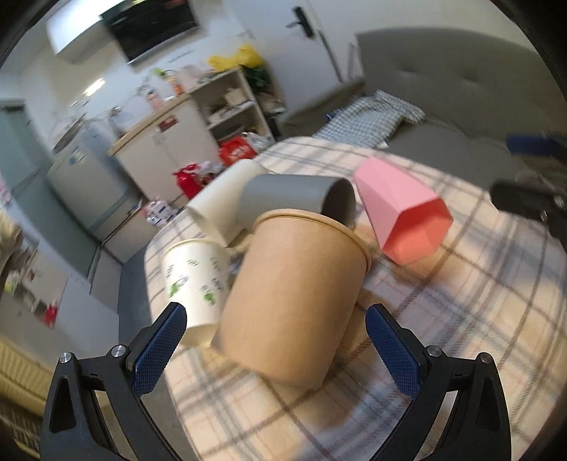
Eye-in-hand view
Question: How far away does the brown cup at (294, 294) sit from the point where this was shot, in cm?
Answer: 10.4

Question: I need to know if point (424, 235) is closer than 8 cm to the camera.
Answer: No

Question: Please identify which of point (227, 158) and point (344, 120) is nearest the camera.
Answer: point (344, 120)

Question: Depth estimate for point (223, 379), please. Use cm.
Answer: 15.6

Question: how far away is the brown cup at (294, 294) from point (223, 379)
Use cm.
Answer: 11.7

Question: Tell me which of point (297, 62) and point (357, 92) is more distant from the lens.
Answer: point (297, 62)

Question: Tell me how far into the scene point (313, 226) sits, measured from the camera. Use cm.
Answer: 11.7

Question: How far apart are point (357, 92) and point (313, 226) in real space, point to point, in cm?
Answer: 112.9

